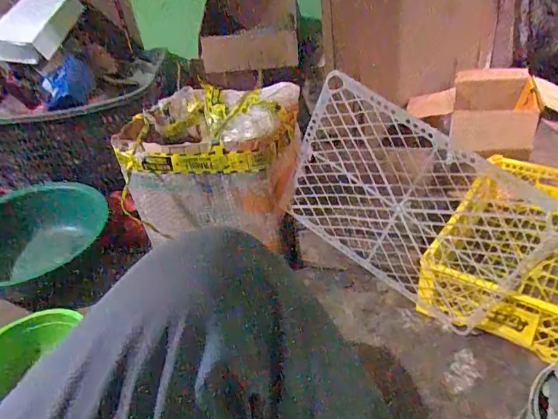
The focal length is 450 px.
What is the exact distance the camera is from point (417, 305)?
0.83 meters

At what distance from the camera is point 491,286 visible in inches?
29.11

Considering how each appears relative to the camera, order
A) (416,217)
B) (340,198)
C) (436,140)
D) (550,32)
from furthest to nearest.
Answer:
(550,32), (340,198), (416,217), (436,140)

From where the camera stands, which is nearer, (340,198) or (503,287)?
(503,287)

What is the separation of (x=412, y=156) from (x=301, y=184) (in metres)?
0.25

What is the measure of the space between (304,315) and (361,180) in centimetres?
33.9

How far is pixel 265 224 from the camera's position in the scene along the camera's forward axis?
3.155 ft

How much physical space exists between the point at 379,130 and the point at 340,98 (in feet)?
0.29

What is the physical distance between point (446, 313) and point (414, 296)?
63 mm

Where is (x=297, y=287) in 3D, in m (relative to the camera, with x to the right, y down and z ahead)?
(0.041, 0.171, 0.977)

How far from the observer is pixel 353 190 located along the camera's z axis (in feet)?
2.71

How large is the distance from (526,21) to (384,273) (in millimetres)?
1071

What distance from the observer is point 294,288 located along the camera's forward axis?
98.0 centimetres

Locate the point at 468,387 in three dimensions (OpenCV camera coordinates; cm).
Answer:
(30.9, 29.0, 71.9)

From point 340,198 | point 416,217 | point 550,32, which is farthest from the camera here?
point 550,32

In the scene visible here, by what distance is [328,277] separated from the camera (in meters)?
0.95

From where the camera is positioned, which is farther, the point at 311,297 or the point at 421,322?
the point at 311,297

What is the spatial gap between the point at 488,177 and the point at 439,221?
0.368 feet

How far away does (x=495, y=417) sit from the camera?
0.66 metres

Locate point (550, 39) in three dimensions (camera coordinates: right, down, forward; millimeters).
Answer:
(892, -556, 1441)

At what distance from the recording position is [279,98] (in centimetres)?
95.9

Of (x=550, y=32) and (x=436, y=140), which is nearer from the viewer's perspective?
(x=436, y=140)

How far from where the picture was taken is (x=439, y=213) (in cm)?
73.6
